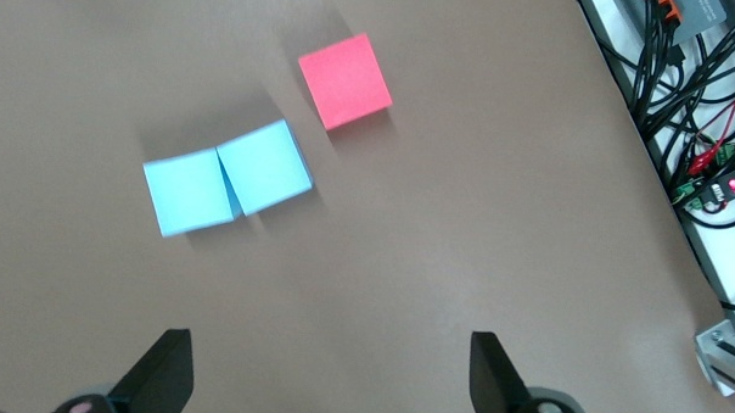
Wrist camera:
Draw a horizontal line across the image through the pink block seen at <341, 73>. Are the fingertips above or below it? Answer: Below.
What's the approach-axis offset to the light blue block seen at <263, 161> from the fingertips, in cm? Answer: 22.9cm forward.
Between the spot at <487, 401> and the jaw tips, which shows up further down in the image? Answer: The spot at <487, 401>.
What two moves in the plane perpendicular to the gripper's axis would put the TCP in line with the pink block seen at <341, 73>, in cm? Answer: 0.6cm left, 12.8cm up.
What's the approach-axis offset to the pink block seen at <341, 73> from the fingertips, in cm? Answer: 23.2cm forward.
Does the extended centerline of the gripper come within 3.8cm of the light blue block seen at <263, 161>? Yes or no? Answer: No
